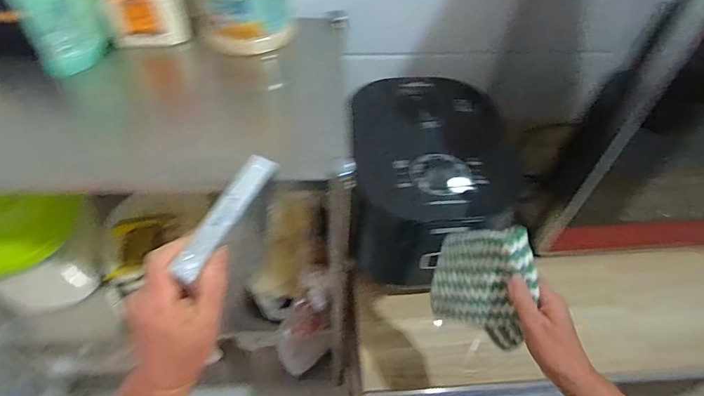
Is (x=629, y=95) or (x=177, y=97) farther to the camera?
(x=177, y=97)

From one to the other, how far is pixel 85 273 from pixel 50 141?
347mm

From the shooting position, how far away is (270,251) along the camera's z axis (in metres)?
0.96

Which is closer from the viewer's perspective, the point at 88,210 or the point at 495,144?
the point at 495,144

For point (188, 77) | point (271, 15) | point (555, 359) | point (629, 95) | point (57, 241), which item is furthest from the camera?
point (57, 241)

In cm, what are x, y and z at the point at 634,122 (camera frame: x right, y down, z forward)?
(36.9, -9.8, 56.6)

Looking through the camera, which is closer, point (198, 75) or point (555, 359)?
point (555, 359)

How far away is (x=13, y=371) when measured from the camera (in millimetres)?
1053

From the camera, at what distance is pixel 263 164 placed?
0.37m

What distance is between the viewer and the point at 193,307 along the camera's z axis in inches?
12.43

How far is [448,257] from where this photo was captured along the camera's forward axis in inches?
20.14

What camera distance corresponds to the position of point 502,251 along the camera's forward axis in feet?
1.43

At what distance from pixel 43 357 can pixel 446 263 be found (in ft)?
3.60

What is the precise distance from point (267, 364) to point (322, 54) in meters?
0.91

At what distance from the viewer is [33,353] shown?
106.9 centimetres

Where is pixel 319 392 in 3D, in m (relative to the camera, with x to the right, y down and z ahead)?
(-0.092, 0.543, 1.209)

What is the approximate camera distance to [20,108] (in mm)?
671

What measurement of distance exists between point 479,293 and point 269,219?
583 millimetres

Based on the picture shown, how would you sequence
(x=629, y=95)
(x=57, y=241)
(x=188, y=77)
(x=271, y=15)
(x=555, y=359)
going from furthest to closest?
(x=57, y=241), (x=188, y=77), (x=271, y=15), (x=629, y=95), (x=555, y=359)

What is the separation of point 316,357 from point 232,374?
0.28 m

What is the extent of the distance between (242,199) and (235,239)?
60.6 centimetres

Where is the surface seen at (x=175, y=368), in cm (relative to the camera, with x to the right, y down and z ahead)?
(-12.9, 12.5, 31.8)

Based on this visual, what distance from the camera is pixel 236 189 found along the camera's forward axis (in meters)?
0.35
